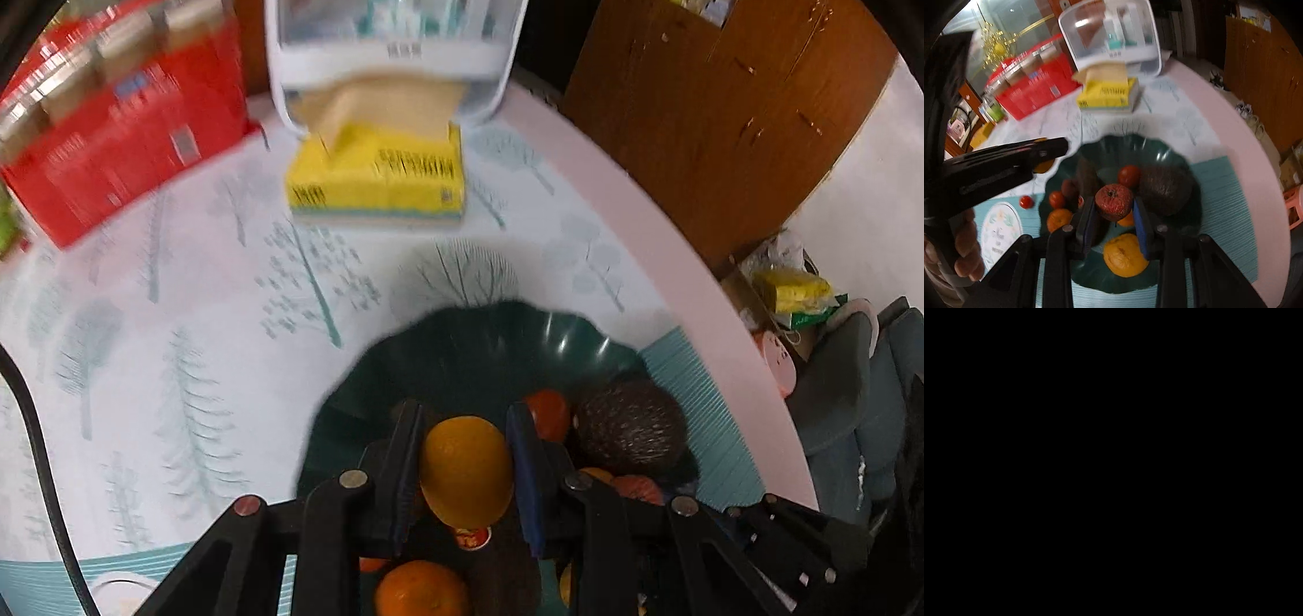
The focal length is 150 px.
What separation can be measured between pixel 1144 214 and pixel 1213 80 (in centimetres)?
215.6

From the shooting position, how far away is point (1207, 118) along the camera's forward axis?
0.249 meters

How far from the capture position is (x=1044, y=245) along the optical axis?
6.6cm

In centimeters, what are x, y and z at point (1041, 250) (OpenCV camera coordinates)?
(-4.1, 5.0, 6.3)

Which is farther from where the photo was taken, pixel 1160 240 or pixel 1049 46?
pixel 1049 46

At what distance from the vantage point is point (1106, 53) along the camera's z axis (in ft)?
0.992

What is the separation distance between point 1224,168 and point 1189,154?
66 mm

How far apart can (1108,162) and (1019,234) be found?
228 millimetres

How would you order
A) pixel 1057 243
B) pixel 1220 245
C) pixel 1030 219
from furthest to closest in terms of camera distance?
pixel 1030 219 → pixel 1220 245 → pixel 1057 243

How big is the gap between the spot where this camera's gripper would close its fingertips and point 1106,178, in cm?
10.0

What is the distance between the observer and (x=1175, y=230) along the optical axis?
2.90 inches

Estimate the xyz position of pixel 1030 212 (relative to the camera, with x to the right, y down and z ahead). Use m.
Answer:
(-0.161, 0.096, 0.234)

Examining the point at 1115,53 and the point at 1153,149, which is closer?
the point at 1153,149

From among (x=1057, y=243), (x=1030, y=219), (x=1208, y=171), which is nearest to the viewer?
(x=1057, y=243)

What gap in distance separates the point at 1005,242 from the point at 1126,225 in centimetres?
27.0

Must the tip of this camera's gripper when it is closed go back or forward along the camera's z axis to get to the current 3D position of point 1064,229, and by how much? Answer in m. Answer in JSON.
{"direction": "back", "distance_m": 0.052}

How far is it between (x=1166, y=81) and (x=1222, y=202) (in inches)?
13.70

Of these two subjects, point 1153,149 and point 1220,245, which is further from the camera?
point 1153,149

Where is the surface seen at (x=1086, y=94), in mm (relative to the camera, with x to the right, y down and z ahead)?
(-64, -157, 303)

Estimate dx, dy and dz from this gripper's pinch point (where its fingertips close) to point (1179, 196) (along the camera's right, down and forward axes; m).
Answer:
(0.067, -0.001, 0.008)

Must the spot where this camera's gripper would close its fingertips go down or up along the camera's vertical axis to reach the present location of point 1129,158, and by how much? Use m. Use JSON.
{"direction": "up", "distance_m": 0.044}

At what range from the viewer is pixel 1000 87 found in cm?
31.8

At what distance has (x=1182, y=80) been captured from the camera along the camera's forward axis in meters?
0.341

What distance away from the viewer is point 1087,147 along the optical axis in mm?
249

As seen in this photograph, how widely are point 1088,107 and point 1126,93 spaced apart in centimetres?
10.3

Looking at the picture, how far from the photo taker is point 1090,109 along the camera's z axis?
0.328m

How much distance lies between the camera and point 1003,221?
0.238m
